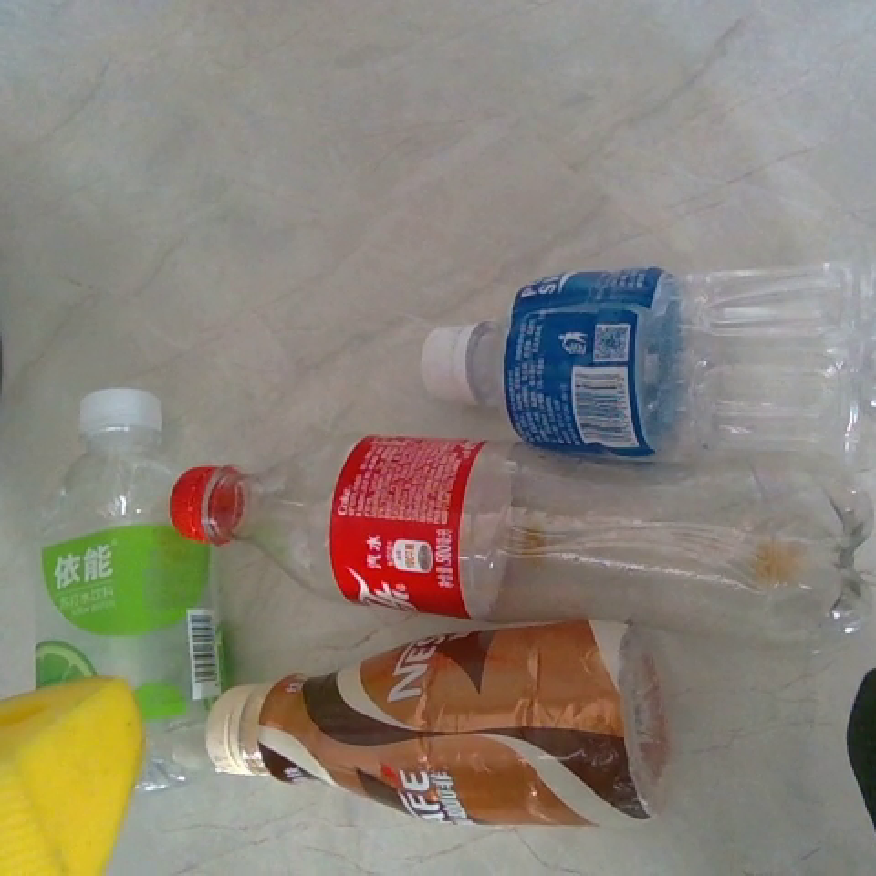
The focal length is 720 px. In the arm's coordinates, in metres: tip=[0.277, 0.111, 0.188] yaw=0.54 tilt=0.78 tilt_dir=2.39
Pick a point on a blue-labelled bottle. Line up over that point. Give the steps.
Blue-labelled bottle: pixel (641, 360)
Where the gripper would land: (608, 677)
Gap right in the image: about 0.016 m
Gap up in the image: about 0.092 m
Image right, in the arm's axes = (cos(yaw), sin(yaw)) = (cos(0.54), sin(0.54)) = (0.858, 0.514)
Image up, in the arm's axes = (-sin(yaw), cos(yaw)) = (-0.514, 0.858)
Move = gap right * image right + gap up * image up = 0.016 * (0.858, 0.514) + 0.092 * (-0.514, 0.858) = (-0.034, 0.087) m
New position = tip + move = (0.277, 0.111) + (-0.034, 0.087) = (0.243, 0.198) m
Distance to move = sqrt((-0.034)^2 + 0.087^2) = 0.093 m
Lined up to begin with (within 0.02 m)? 0.093 >= 0.02, so no
